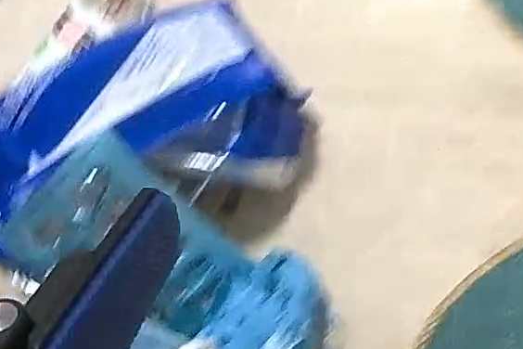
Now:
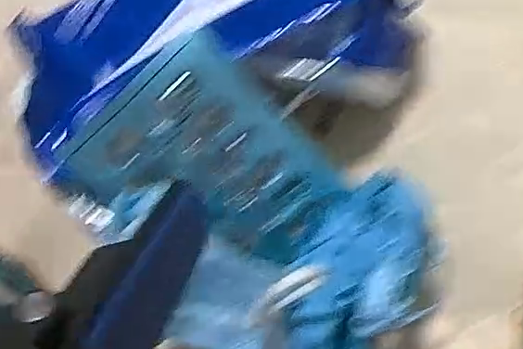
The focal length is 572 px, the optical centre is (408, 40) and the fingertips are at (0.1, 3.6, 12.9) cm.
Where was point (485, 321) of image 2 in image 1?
out of view
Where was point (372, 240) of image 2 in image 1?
[269, 311]
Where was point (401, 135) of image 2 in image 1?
[296, 216]
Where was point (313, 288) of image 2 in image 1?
out of view
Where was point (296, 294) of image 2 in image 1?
out of view
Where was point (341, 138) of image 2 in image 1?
[245, 218]
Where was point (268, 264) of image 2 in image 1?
[179, 333]
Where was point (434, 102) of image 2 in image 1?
[325, 185]
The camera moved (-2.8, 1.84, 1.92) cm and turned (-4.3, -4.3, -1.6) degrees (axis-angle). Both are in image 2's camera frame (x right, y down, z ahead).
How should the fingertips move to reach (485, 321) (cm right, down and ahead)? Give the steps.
Match in image 1: out of view, so can't triangulate
Estimated depth: about 18.3 cm
Right of the camera: about 2.7 cm
Down from the camera: about 9.9 cm
From the fingertips = (right, down, depth) - fingertips = (2.7, 9.9, 18.3) - (0.1, 3.6, 12.9) = (2.6, 6.3, 5.4) cm
Between the fingers? no
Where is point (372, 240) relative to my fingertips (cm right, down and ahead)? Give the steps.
Match in image 1: (269, 311)
Lens distortion: too large to triangulate
Estimated depth: about 18.0 cm
Right of the camera: about -1.2 cm
Down from the camera: about 6.6 cm
From the fingertips = (right, down, depth) - fingertips = (-1.2, 6.6, 18.0) - (0.1, 3.6, 12.9) = (-1.3, 3.0, 5.1) cm
Between the fingers? no
